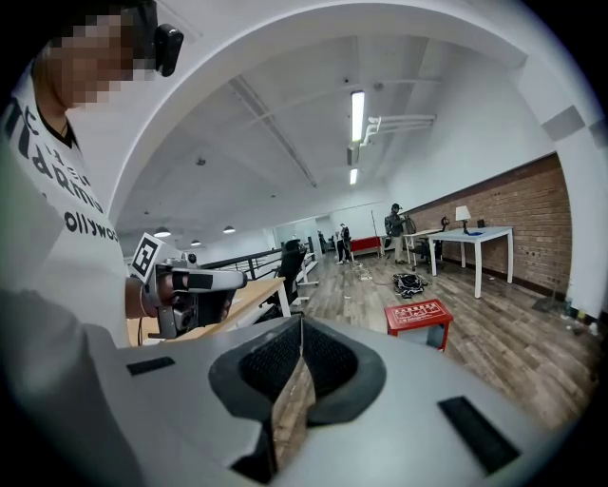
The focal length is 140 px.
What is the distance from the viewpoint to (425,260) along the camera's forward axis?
2.85 meters

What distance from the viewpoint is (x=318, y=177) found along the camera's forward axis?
5.19m

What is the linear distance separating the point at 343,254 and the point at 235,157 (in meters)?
4.58

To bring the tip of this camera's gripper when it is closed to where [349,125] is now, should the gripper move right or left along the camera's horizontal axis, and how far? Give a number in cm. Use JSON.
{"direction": "right", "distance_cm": 100.7}

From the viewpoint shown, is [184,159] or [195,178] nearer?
[184,159]

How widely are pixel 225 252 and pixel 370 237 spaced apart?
577.2 cm

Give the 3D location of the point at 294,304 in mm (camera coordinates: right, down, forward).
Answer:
(-149, 1014, 2382)

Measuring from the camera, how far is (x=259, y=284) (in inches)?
47.36

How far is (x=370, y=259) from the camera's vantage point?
477.3 centimetres

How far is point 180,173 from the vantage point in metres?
2.94

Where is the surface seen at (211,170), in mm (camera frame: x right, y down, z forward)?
(-2549, -2092, 3302)

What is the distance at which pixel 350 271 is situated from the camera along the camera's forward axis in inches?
152.80

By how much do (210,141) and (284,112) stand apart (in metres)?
1.64

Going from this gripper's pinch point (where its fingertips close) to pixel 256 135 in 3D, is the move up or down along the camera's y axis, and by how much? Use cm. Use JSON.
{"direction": "up", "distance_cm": 241.1}

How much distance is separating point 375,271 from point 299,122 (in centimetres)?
376.0

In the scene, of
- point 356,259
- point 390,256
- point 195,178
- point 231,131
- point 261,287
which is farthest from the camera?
point 356,259

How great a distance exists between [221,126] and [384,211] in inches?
231.06

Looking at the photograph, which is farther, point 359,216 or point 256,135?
point 359,216

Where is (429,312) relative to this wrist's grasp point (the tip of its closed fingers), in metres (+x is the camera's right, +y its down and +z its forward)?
(0.707, 0.313, 0.494)

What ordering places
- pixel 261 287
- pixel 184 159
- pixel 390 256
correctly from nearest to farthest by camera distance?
pixel 261 287
pixel 184 159
pixel 390 256

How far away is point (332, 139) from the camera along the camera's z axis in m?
3.03

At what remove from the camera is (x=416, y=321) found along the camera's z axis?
58.9 centimetres

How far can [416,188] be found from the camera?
307.7cm

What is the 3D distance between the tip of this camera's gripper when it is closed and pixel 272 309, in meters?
2.21

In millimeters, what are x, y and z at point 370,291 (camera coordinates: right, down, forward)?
(1139, 774, 2272)

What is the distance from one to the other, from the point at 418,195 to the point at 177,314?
15.008ft

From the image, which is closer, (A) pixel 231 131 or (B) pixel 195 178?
(A) pixel 231 131
